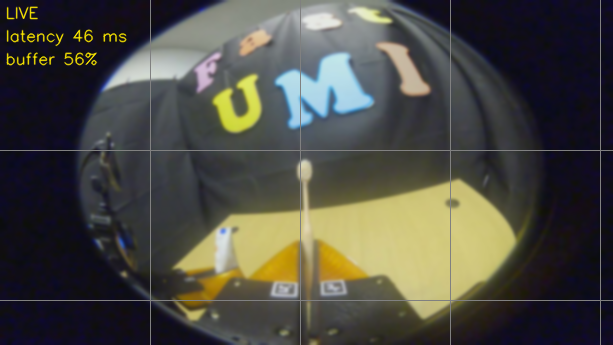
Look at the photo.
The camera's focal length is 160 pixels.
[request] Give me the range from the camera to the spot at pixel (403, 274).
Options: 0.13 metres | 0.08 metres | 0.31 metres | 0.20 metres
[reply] 0.20 metres
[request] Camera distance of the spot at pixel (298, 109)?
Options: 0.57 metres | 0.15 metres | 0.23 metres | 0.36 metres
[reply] 0.57 metres
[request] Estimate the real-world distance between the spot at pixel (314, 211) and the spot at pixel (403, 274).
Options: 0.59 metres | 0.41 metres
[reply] 0.41 metres
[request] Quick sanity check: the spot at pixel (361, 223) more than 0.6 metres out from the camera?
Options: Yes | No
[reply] No
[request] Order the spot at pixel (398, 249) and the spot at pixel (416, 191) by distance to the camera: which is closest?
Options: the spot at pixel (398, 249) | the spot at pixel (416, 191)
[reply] the spot at pixel (398, 249)
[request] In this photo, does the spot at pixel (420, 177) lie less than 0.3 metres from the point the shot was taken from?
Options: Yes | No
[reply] No
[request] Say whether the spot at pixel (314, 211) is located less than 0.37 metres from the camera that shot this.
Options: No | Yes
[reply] No
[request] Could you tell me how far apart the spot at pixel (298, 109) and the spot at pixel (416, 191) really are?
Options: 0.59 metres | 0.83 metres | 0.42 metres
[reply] 0.59 metres
